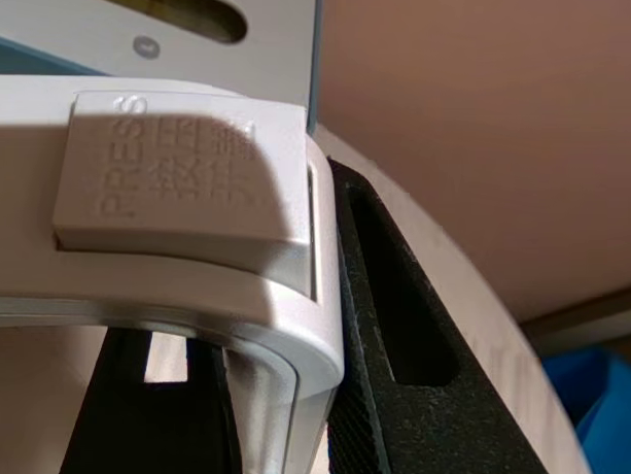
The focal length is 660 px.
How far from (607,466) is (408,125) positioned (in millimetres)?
396

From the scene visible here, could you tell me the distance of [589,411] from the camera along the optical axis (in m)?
0.65

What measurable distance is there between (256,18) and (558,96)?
22.1cm

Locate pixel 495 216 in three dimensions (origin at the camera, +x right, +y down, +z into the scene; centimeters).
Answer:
(14.4, -1.7, 57.2)

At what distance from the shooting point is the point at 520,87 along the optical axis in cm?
42.0

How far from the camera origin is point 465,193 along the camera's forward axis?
543mm

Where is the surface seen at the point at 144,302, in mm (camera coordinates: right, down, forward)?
(-20, 7, 74)

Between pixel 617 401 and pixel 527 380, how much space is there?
0.29 m

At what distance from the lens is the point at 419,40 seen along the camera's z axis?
15.19 inches

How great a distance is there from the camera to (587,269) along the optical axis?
0.66 meters

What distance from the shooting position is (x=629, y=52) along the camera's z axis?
386 millimetres

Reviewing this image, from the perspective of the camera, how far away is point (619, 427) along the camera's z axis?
0.66 metres

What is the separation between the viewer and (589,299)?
2.395 feet

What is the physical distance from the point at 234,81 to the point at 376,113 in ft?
0.62

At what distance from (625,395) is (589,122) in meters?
0.32

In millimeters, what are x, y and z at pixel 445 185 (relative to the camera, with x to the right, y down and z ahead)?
(98, -40, 535)

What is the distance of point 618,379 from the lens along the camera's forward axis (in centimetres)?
65.8
